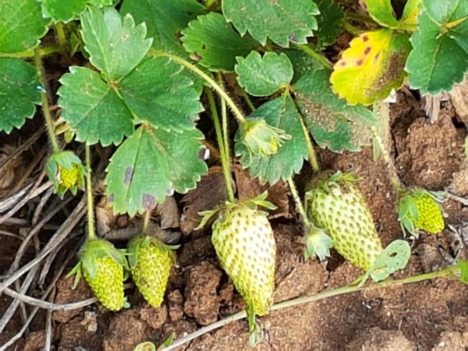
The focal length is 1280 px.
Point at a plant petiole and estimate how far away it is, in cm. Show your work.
Pixel: (45, 103)
Edge pixels: (36, 48), (55, 153)
Size in the image = √((55 - 36)² + (153 - 48)²) = 107 px
True size ≈ 3.8 cm
Depth = focal length × true size / size in the image = 1280 × 3.8 / 107 = 45.5 cm
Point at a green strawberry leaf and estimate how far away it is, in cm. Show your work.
Pixel: (153, 168)
Edge pixels: (108, 194), (202, 138)
Size in the image = √((202 - 108)² + (194 - 138)²) = 109 px
True size ≈ 3.9 cm
Depth = focal length × true size / size in the image = 1280 × 3.9 / 109 = 45.8 cm
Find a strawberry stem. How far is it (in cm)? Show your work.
Pixel: (220, 145)
Edge pixels: (208, 88), (232, 201)
Size in the image = √((232 - 208)² + (201 - 88)²) = 116 px
True size ≈ 4.3 cm
Depth = focal length × true size / size in the image = 1280 × 4.3 / 116 = 47.4 cm
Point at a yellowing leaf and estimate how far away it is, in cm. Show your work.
Pixel: (371, 66)
Edge pixels: (340, 96), (406, 34)
Size in the image = √((406 - 340)² + (96 - 34)²) = 91 px
True size ≈ 3.2 cm
Depth = focal length × true size / size in the image = 1280 × 3.2 / 91 = 45.0 cm
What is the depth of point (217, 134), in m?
0.48
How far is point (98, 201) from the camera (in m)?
0.50
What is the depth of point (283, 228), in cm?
49.2
